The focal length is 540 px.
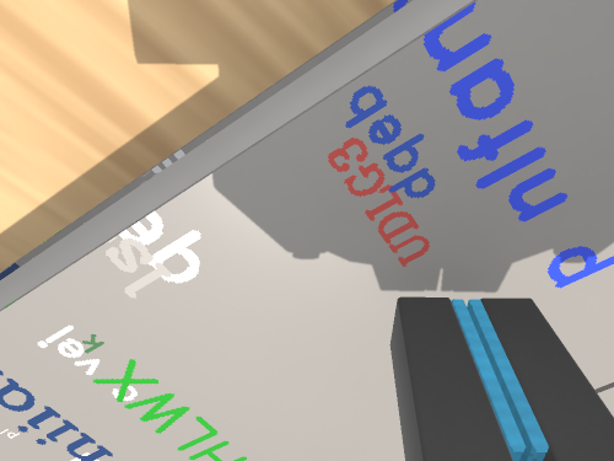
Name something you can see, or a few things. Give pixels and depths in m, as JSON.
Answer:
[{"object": "book", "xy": [318, 251], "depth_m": 0.093}]

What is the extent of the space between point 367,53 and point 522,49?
2.4 cm

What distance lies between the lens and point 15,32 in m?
0.096

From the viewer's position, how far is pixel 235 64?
101 millimetres

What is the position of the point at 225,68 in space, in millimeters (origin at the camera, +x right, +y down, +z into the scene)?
(-16, -31, 101)

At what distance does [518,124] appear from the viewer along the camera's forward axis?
81mm

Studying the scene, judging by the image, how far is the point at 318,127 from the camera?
81 millimetres

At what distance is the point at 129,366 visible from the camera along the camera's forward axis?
0.349 ft

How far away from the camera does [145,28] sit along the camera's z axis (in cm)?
9.7

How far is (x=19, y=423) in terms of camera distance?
11.5cm

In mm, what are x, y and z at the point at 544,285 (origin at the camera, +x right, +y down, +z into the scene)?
(42, 10, 98)

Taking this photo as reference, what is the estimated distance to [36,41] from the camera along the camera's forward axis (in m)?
0.097

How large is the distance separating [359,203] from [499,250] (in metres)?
0.026
